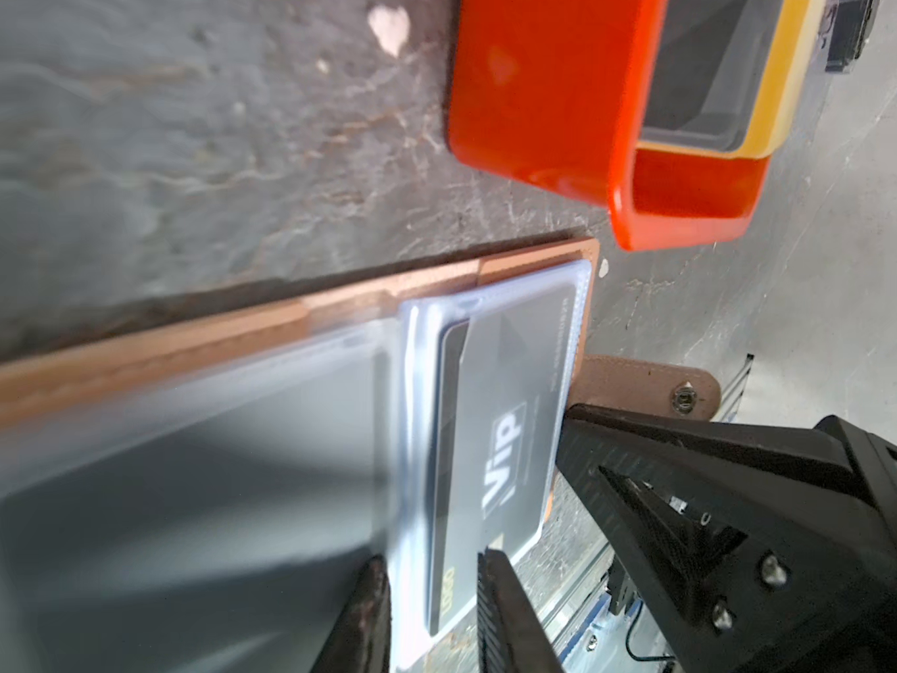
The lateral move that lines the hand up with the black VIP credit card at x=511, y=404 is 2.1 cm to the right.
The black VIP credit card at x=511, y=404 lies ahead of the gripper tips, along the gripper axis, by 3.6 cm.
